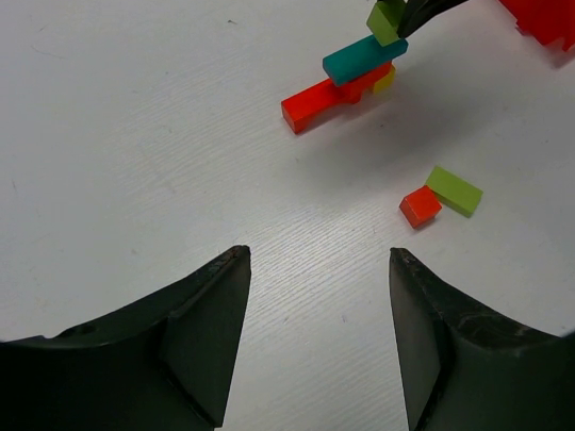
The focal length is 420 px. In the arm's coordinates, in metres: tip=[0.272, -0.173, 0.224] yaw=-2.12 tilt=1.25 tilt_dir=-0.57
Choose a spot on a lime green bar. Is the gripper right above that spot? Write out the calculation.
Lime green bar: at (460, 195)
Spot straight below the gripper: (309, 320)
Error right in the image ≈ 0.134 m
Error up in the image ≈ 0.110 m
Image right, in the arm's axes = (cos(yaw), sin(yaw)) = (cos(-2.12), sin(-2.12)) = (-0.522, -0.853)
Image up, in the arm's axes = (-sin(yaw), cos(yaw)) = (0.853, -0.522)
Move = error right × image right + error up × image up = 0.134 × (-0.522, -0.853) + 0.110 × (0.853, -0.522) = (0.024, -0.172) m
Goal = tip + move = (0.272, -0.173) + (0.024, -0.172) = (0.296, -0.345) m
Distance to move = √(0.024² + (-0.172)²) = 0.174 m
Lined up (within 0.02 m)? 0.174 ≥ 0.02, so no
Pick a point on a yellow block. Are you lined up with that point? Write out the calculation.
Yellow block: at (387, 80)
Spot straight below the gripper: (309, 320)
Error right in the image ≈ 0.071 m
Error up in the image ≈ 0.230 m
Image right, in the arm's axes = (cos(yaw), sin(yaw)) = (cos(-2.12), sin(-2.12)) = (-0.522, -0.853)
Image up, in the arm's axes = (-sin(yaw), cos(yaw)) = (0.853, -0.522)
Move = error right × image right + error up × image up = 0.071 × (-0.522, -0.853) + 0.230 × (0.853, -0.522) = (0.159, -0.181) m
Goal = tip + move = (0.272, -0.173) + (0.159, -0.181) = (0.431, -0.354) m
Distance to move = √(0.159² + (-0.181)²) = 0.241 m
Lined up (within 0.02 m)? 0.241 ≥ 0.02, so no
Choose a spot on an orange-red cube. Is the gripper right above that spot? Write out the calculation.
Orange-red cube: at (420, 205)
Spot straight below the gripper: (309, 320)
Error right in the image ≈ 0.093 m
Error up in the image ≈ 0.095 m
Image right, in the arm's axes = (cos(yaw), sin(yaw)) = (cos(-2.12), sin(-2.12)) = (-0.522, -0.853)
Image up, in the arm's axes = (-sin(yaw), cos(yaw)) = (0.853, -0.522)
Move = error right × image right + error up × image up = 0.093 × (-0.522, -0.853) + 0.095 × (0.853, -0.522) = (0.032, -0.129) m
Goal = tip + move = (0.272, -0.173) + (0.032, -0.129) = (0.304, -0.302) m
Distance to move = √(0.032² + (-0.129)²) = 0.133 m
Lined up (within 0.02 m)? 0.133 ≥ 0.02, so no
